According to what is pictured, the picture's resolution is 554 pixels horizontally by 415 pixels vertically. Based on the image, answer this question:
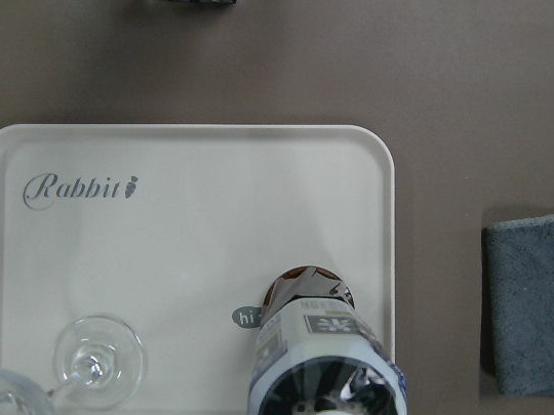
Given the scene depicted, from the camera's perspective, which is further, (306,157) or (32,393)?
(306,157)

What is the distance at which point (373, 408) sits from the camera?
17.5 centimetres

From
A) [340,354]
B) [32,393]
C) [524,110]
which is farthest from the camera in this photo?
[524,110]

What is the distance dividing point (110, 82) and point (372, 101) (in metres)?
0.198

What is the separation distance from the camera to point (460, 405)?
13.48 inches

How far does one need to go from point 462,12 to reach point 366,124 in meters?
0.110

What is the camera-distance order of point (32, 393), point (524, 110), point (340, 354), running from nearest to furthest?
point (340, 354) < point (32, 393) < point (524, 110)

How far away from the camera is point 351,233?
0.348m

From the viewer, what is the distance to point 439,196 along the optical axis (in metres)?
0.345

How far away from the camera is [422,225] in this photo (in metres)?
0.346

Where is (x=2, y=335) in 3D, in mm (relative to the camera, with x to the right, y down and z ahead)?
(-204, 96, 362)

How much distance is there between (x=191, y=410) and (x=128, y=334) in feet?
0.236

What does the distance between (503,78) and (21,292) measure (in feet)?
1.288

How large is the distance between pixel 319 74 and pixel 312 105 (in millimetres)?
24

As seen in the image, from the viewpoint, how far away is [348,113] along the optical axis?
350 millimetres

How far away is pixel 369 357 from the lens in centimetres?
18.7

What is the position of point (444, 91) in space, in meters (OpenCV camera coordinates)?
(0.124, -0.086, 0.346)

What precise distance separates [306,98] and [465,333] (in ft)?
0.685

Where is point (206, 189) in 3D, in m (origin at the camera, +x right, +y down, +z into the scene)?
(-0.052, -0.014, 0.355)

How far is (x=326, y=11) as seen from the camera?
1.155ft

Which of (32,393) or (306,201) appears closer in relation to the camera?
(32,393)

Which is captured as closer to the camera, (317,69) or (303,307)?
(303,307)

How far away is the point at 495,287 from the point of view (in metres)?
0.331
